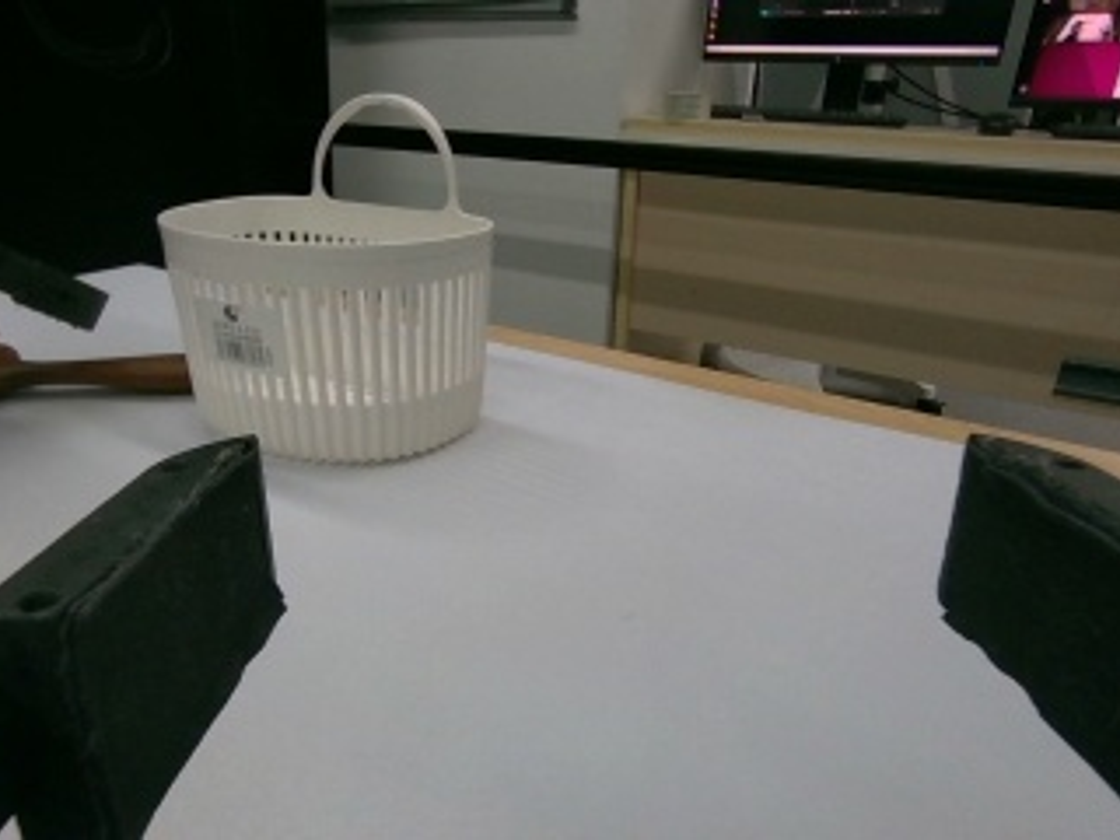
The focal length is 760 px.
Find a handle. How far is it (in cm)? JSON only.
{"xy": [376, 99], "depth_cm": 37.4}
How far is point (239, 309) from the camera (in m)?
0.32
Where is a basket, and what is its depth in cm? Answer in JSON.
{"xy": [327, 288], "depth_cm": 30.7}
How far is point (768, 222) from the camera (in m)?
1.40
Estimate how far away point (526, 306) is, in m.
1.69
